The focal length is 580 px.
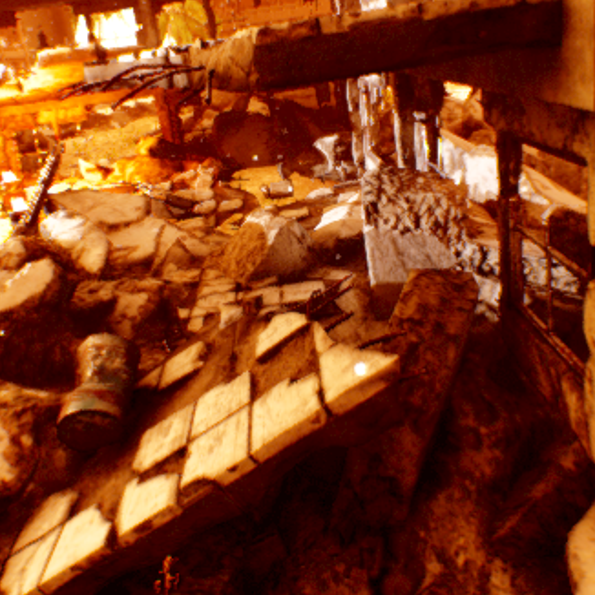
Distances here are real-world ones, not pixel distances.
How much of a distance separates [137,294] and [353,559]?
159 inches

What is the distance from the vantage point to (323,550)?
488 centimetres

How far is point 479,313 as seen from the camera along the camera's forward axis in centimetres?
621

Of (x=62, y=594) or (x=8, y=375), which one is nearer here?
(x=62, y=594)

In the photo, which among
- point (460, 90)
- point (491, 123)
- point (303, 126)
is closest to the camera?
point (491, 123)

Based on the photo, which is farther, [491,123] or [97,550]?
[491,123]

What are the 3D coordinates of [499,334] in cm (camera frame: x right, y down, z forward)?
(195, 32, 577)

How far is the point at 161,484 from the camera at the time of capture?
161 inches

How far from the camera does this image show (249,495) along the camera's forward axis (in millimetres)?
3861

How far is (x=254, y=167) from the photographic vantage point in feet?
48.5

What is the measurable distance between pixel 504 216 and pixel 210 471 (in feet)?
10.3

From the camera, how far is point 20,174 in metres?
17.3

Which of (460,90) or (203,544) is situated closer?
(203,544)

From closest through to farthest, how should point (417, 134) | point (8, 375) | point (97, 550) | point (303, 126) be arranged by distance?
point (97, 550) → point (8, 375) → point (417, 134) → point (303, 126)

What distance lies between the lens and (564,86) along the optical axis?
315 cm

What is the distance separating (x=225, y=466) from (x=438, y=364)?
179 centimetres

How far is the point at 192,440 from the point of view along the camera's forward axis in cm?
431

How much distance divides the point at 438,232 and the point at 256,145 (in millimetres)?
9819

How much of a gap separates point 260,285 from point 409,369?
3.35 meters

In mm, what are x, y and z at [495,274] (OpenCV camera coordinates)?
(2112, -286, 6269)

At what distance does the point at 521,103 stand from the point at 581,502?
3063mm

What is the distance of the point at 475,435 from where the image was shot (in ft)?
16.1

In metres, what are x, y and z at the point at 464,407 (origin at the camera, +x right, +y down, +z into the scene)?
(1.39, 0.87, 5.04)
